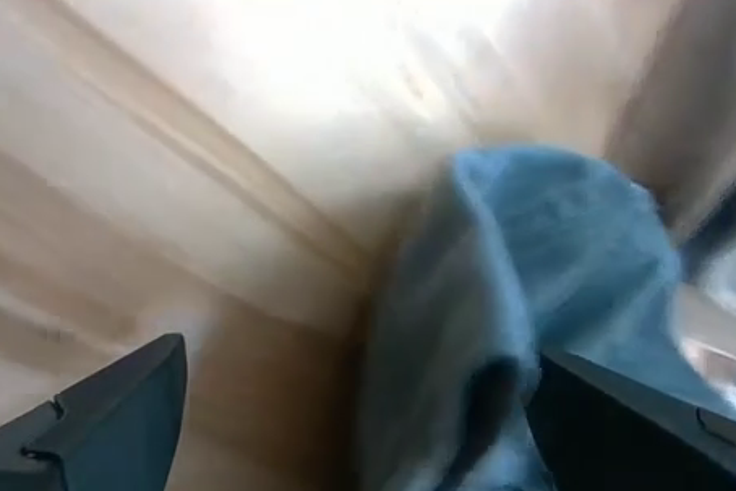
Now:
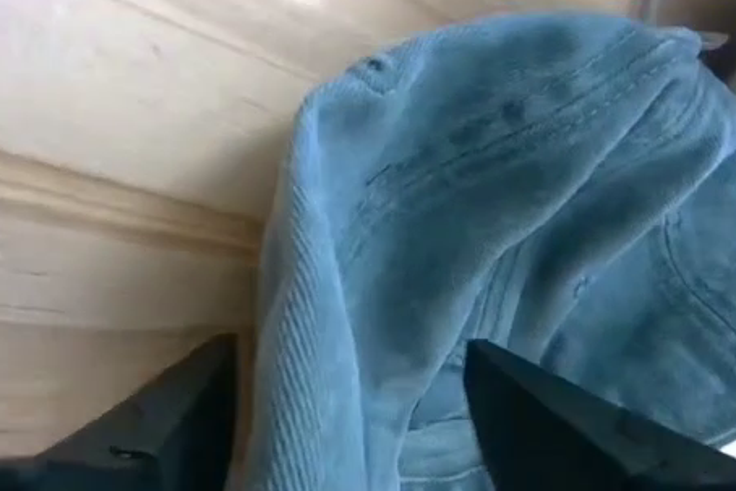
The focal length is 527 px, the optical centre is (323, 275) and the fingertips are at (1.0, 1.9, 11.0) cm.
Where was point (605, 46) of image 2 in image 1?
[603, 180]
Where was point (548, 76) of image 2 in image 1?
[573, 190]
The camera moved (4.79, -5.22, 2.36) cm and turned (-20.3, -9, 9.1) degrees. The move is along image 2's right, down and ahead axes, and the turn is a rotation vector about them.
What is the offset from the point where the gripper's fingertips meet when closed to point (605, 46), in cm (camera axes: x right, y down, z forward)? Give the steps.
In image 1: (603, 180)
Lens distortion: small
Without the rotation = (603, 180) rotated by (20.3, 9, -9.1) degrees = (740, -129)
Parallax in y = -129 - 46 = -175 px
Pixels from centre = -129 - 275 = -404 px
Depth = (focal length × move down - pixels from centre × move ahead) / parallax = (527 × (-5.22) - (-404) × 2.36) / (-175) = (-2750.94 - (-953.44)) / (-175) = -1797.5 / (-175) = 10.3 cm
Right of the camera = (x - centre x) × depth / focal length = (605 - 323) × 10.3 / 527 = 5.5 cm
Down from the camera = (y - centre y) × depth / focal length = (46 - 275) × 10.3 / 527 = -4.5 cm
From the fingertips = (right, down, depth) - fingertips = (5.5, -4.5, 10.3) - (1.0, 1.9, 11.0) = (4.5, -6.4, -0.7) cm
Between the fingers? no
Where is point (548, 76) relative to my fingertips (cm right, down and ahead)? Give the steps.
In image 1: (573, 190)
Lens distortion: small
Without the rotation = (573, 190) rotated by (20.3, 9, -9.1) degrees = (697, -104)
Parallax in y = -104 - 76 = -180 px
Pixels from centre = -104 - 275 = -379 px
Depth = (focal length × move down - pixels from centre × move ahead) / parallax = (527 × (-5.22) - (-379) × 2.36) / (-180) = (-2750.94 - (-894.44)) / (-180) = -1856.5 / (-180) = 10.3 cm
Right of the camera = (x - centre x) × depth / focal length = (548 - 323) × 10.3 / 527 = 4.4 cm
Down from the camera = (y - centre y) × depth / focal length = (76 - 275) × 10.3 / 527 = -3.9 cm
From the fingertips = (right, down, depth) - fingertips = (4.4, -3.9, 10.3) - (1.0, 1.9, 11.0) = (3.4, -5.8, -0.7) cm
Between the fingers? no
